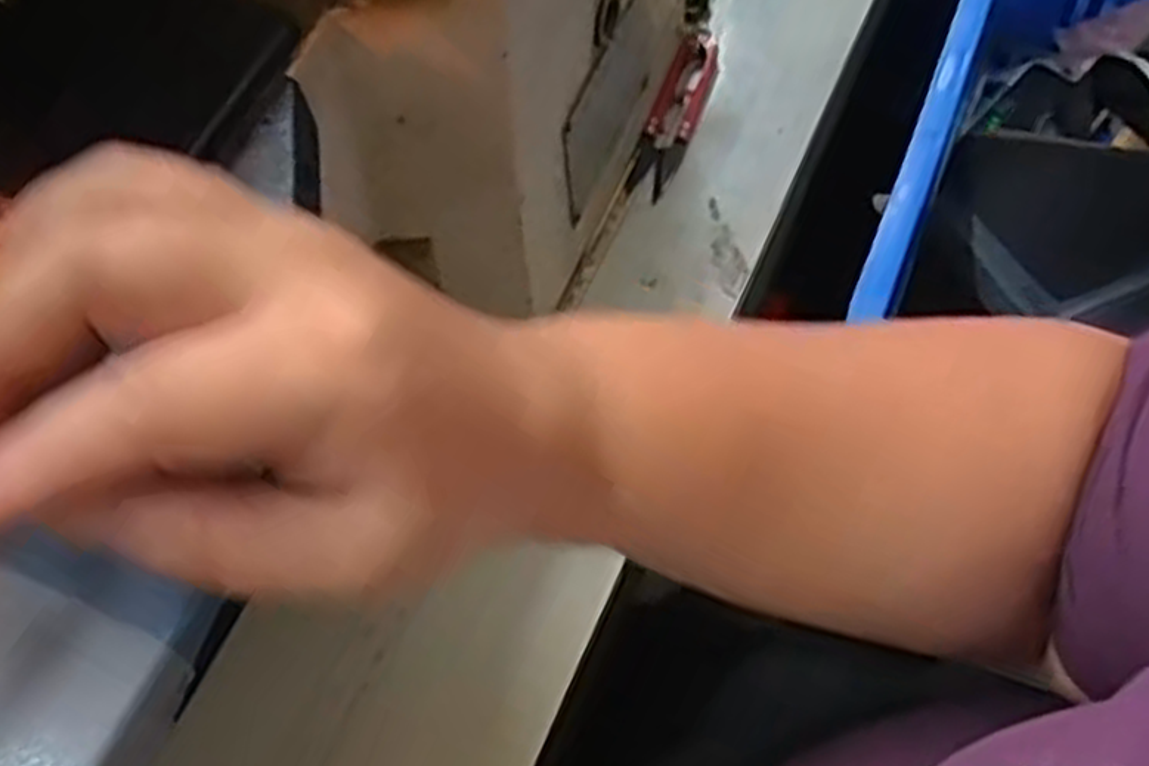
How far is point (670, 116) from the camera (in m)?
0.549
